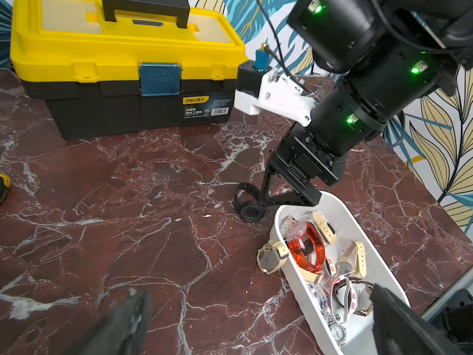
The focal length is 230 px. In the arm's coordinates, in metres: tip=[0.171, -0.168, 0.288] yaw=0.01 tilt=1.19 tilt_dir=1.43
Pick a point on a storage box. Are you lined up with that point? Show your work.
Storage box: at (128, 60)
Going straight down, the gripper lands at: (187, 348)
Offset right in the picture ≈ -0.167 m
Offset up in the picture ≈ 0.326 m
Picture right, in the arm's axes = (cos(yaw), sin(yaw)) = (cos(0.01), sin(0.01)) = (1.000, 0.010)
Picture up, in the arm's axes = (-sin(yaw), cos(yaw)) = (-0.010, 1.000)
Move = offset right * picture right + offset up * picture up = -0.167 * (1.000, 0.010) + 0.326 * (-0.010, 1.000) = (-0.170, 0.324) m
Target = tip + move = (0.171, -0.168) + (-0.170, 0.324) = (0.001, 0.156) m
Distance to move = sqrt((-0.170)^2 + 0.324^2) = 0.366 m
Lined up (within 0.02 m)? 0.366 >= 0.02, so no
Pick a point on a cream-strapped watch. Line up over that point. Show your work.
Cream-strapped watch: at (350, 265)
Going straight down, the gripper lands at: (187, 348)
Offset right in the picture ≈ 0.263 m
Offset up in the picture ≈ 0.116 m
Picture right, in the arm's axes = (cos(yaw), sin(yaw)) = (cos(0.01), sin(0.01)) = (1.000, 0.010)
Picture up, in the arm's axes = (-sin(yaw), cos(yaw)) = (-0.010, 1.000)
Move = offset right * picture right + offset up * picture up = 0.263 * (1.000, 0.010) + 0.116 * (-0.010, 1.000) = (0.262, 0.119) m
Target = tip + move = (0.171, -0.168) + (0.262, 0.119) = (0.433, -0.049) m
Distance to move = sqrt(0.262^2 + 0.119^2) = 0.288 m
Lined up already (within 0.02 m)? 0.288 >= 0.02, so no
